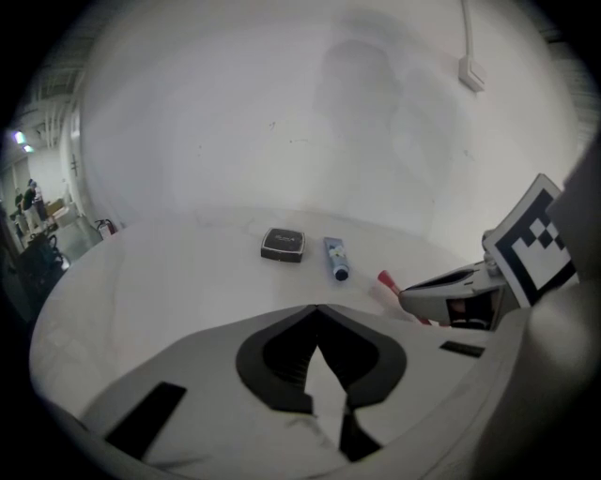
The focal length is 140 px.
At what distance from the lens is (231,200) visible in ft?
1.26

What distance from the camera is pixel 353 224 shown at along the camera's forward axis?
36.9 centimetres

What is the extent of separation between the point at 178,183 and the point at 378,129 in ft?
2.04

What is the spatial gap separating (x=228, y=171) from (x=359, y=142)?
1.165ft

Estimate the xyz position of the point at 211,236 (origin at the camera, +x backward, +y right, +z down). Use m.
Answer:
(-0.225, -0.165, -0.002)

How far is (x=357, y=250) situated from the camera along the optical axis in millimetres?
264

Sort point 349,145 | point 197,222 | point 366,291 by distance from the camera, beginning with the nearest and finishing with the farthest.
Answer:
1. point 366,291
2. point 197,222
3. point 349,145

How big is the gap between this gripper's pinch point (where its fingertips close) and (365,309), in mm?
89

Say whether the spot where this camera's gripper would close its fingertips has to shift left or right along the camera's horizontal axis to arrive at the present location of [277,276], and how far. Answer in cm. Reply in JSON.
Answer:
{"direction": "left", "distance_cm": 4.4}

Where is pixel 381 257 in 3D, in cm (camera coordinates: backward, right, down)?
(-26.0, 15.4, 3.9)

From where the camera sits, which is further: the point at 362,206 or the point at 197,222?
the point at 362,206

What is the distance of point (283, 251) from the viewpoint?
0.648ft

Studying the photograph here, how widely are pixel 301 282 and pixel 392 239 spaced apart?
0.29 m

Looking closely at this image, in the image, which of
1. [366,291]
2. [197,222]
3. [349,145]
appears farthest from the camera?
[349,145]

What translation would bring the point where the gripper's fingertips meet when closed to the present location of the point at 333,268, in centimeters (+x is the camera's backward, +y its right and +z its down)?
(-8.4, 3.3, -1.0)

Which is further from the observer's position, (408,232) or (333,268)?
(408,232)

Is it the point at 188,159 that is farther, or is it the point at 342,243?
the point at 188,159

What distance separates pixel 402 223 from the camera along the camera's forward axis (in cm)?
37.5

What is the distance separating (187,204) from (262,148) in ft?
1.07

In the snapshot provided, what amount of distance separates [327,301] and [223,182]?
407mm

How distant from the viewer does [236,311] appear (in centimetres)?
12.6

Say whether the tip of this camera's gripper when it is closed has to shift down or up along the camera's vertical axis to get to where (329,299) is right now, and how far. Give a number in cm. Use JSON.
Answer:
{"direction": "down", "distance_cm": 2.2}

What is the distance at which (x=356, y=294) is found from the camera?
0.572 ft

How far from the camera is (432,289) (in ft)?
0.35

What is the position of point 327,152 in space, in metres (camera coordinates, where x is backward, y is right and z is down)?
(-0.316, 0.056, -0.213)

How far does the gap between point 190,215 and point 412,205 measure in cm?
58.8

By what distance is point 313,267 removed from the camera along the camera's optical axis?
207 millimetres
